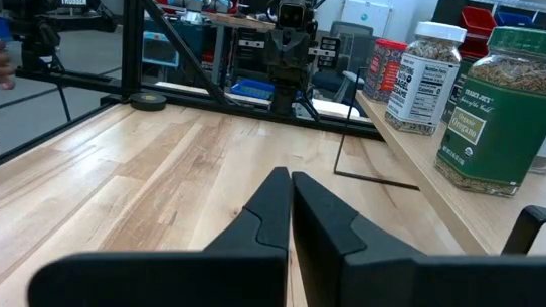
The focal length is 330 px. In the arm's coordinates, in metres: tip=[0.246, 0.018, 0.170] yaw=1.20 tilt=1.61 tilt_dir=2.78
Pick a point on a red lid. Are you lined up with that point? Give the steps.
Red lid: at (386, 43)
Spot straight below the gripper: below the image
Gap right in the image ~ 0.152 m
Gap up in the image ~ 0.348 m
Image right, in the arm's axes = (cos(yaw), sin(yaw)) = (cos(1.20), sin(1.20)) = (0.362, 0.932)
Image up, in the arm's axes = (-sin(yaw), cos(yaw)) = (-0.932, 0.362)
Move = gap right * image right + gap up * image up = 0.152 * (0.362, 0.932) + 0.348 * (-0.932, 0.362) = (-0.269, 0.268) m
New position = tip + move = (0.246, 0.018) + (-0.269, 0.268) = (-0.023, 0.286) m
Distance to move = sqrt((-0.269)**2 + 0.268**2) = 0.380 m
Lined up (within 0.02 m)? 0.380 >= 0.02, so no
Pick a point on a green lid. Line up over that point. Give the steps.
Green lid: at (518, 39)
Spot straight below the gripper: below the image
Gap right in the image ~ 0.138 m
Gap up in the image ~ 0.104 m
Image right, in the arm's axes = (cos(yaw), sin(yaw)) = (cos(1.20), sin(1.20)) = (0.362, 0.932)
Image up, in the arm's axes = (-sin(yaw), cos(yaw)) = (-0.932, 0.362)
Move = gap right * image right + gap up * image up = 0.138 * (0.362, 0.932) + 0.104 * (-0.932, 0.362) = (-0.047, 0.166) m
New position = tip + move = (0.246, 0.018) + (-0.047, 0.166) = (0.199, 0.184) m
Distance to move = sqrt((-0.047)**2 + 0.166**2) = 0.173 m
Already lined up (within 0.02 m)? 0.173 >= 0.02, so no
